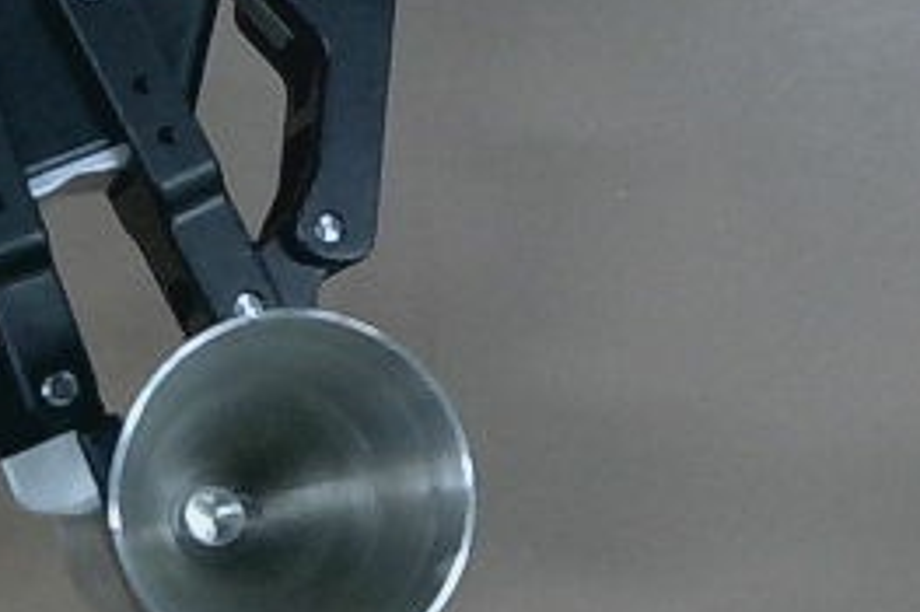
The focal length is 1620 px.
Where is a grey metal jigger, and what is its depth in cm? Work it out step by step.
Position in the image: (285, 529)
Edges: (133, 404), (447, 595)
Size in the image = sqrt((447 - 133)^2 + (595 - 404)^2) = 368 px
Real size ≈ 4.6 cm
Depth = focal length * real size / size in the image = 1620 * 4.6 / 368 = 20.2 cm
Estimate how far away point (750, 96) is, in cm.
50.1
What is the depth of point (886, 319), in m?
0.464
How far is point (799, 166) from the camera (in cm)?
48.8
